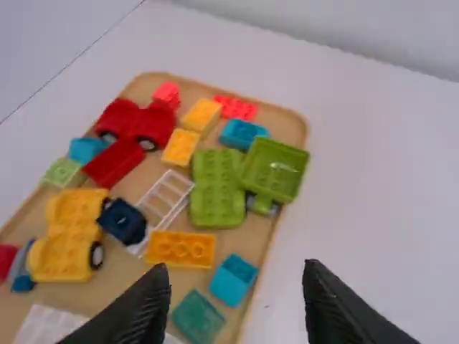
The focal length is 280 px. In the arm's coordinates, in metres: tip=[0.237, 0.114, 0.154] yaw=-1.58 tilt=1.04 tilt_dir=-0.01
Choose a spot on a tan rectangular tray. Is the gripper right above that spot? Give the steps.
Tan rectangular tray: at (87, 299)
Where the gripper would land: (235, 328)
Error right in the picture ≈ -0.142 m
Error up in the picture ≈ 0.024 m
Picture right, in the arm's axes = (cos(yaw), sin(yaw)) = (cos(-1.58), sin(-1.58)) = (-0.009, -1.000)
Picture up, in the arm's axes = (-sin(yaw), cos(yaw)) = (1.000, -0.009)
Move = error right × picture right + error up × picture up = -0.142 × (-0.009, -1.000) + 0.024 × (1.000, -0.009) = (0.025, 0.142) m
Target = tip + move = (0.237, 0.114) + (0.025, 0.142) = (0.262, 0.256) m
Length of the move = √(0.025² + 0.142²) = 0.144 m
Lined up (within 0.02 m)? 0.144 ≥ 0.02, so no
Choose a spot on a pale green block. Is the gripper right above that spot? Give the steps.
Pale green block: at (62, 173)
Where the gripper would land: (235, 328)
Error right in the picture ≈ -0.197 m
Error up in the picture ≈ 0.153 m
Picture right, in the arm's axes = (cos(yaw), sin(yaw)) = (cos(-1.58), sin(-1.58)) = (-0.009, -1.000)
Picture up, in the arm's axes = (-sin(yaw), cos(yaw)) = (1.000, -0.009)
Move = error right × picture right + error up × picture up = -0.197 × (-0.009, -1.000) + 0.153 × (1.000, -0.009) = (0.155, 0.196) m
Target = tip + move = (0.237, 0.114) + (0.155, 0.196) = (0.392, 0.310) m
Length of the move = √(0.155² + 0.196²) = 0.250 m
Lined up (within 0.02 m)? 0.250 ≥ 0.02, so no
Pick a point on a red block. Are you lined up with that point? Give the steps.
Red block: at (107, 168)
Where the gripper would land: (235, 328)
Error right in the picture ≈ -0.144 m
Error up in the picture ≈ 0.156 m
Picture right, in the arm's axes = (cos(yaw), sin(yaw)) = (cos(-1.58), sin(-1.58)) = (-0.009, -1.000)
Picture up, in the arm's axes = (-sin(yaw), cos(yaw)) = (1.000, -0.009)
Move = error right × picture right + error up × picture up = -0.144 × (-0.009, -1.000) + 0.156 × (1.000, -0.009) = (0.157, 0.143) m
Target = tip + move = (0.237, 0.114) + (0.157, 0.143) = (0.394, 0.257) m
Length of the move = √(0.157² + 0.143²) = 0.212 m
Lined up (within 0.02 m)? 0.212 ≥ 0.02, so no
